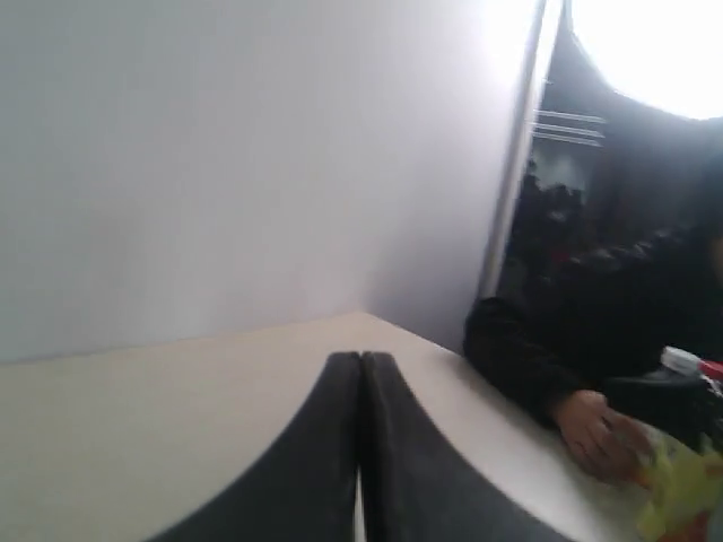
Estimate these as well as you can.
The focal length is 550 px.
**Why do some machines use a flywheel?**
A flywheel stores rotational energy and helps keep the machine's speed steady.

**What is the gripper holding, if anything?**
Nothing

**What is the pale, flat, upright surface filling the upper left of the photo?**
A white wall or panel

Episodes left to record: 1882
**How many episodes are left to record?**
1882 episodes

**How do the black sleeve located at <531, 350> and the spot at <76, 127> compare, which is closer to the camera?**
spot at <76, 127>

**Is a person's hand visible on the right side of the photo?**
Yes

